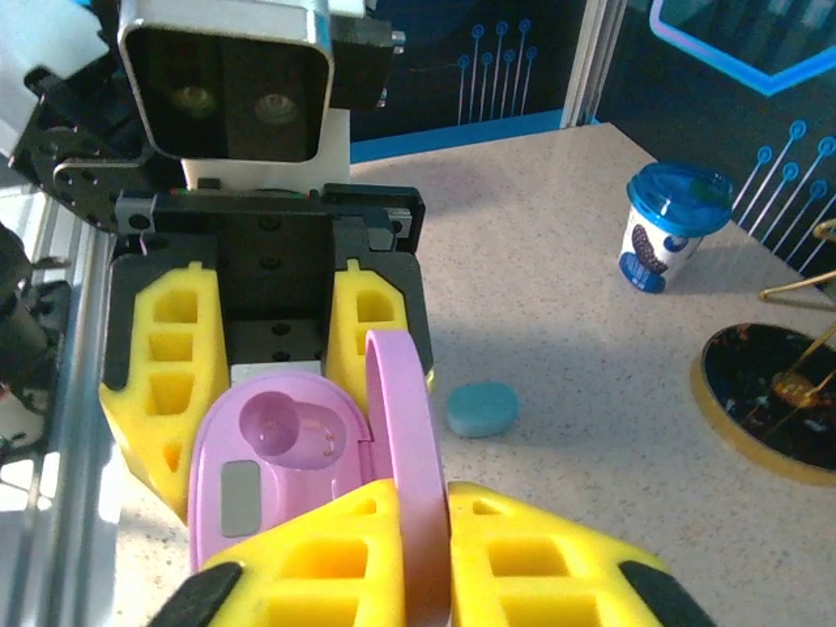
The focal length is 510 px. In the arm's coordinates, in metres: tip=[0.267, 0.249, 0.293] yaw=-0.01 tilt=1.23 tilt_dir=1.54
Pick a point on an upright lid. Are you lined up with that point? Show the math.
Upright lid: pixel (408, 433)
Where the gripper would land if lowered vertically: (427, 508)
Error right in the image ≈ -0.004 m
Error up in the image ≈ 0.007 m
Image right, in the arm's axes = (cos(yaw), sin(yaw)) = (cos(-0.01), sin(-0.01)) = (1.000, -0.010)
Image up, in the arm's axes = (-sin(yaw), cos(yaw)) = (0.010, 1.000)
Move = error right · image right + error up · image up = -0.004 · (1.000, -0.010) + 0.007 · (0.010, 1.000) = (-0.004, 0.007) m
New position = tip + move = (0.267, 0.249) + (-0.004, 0.007) = (0.263, 0.256) m
Length of the move = √((-0.004)² + 0.007²) = 0.008 m
Lined up (within 0.02 m)? 0.008 < 0.02, so yes
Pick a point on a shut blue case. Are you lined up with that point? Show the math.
Shut blue case: pixel (482, 409)
Where the gripper would land if lowered vertically: (427, 508)
Error right in the image ≈ 0.057 m
Error up in the image ≈ 0.193 m
Image right, in the arm's axes = (cos(yaw), sin(yaw)) = (cos(-0.01), sin(-0.01)) = (1.000, -0.010)
Image up, in the arm's axes = (-sin(yaw), cos(yaw)) = (0.010, 1.000)
Move = error right · image right + error up · image up = 0.057 · (1.000, -0.010) + 0.193 · (0.010, 1.000) = (0.059, 0.192) m
New position = tip + move = (0.267, 0.249) + (0.059, 0.192) = (0.326, 0.441) m
Length of the move = √(0.059² + 0.192²) = 0.201 m
Lined up (within 0.02 m)? 0.201 ≥ 0.02, so no
